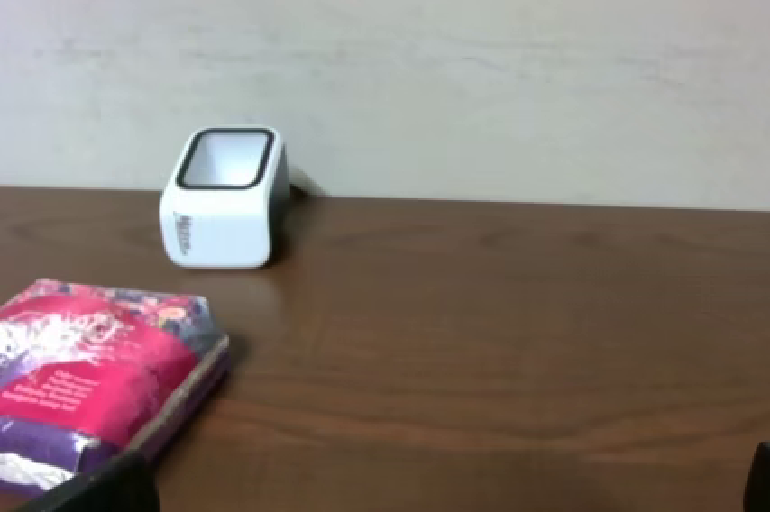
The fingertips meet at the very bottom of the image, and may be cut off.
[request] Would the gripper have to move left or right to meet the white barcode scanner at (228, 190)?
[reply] Left.
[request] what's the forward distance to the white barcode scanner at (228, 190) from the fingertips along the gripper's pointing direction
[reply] About 37.7 centimetres.
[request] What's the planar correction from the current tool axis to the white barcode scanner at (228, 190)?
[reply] Left 17.1 centimetres, then down 4.8 centimetres.
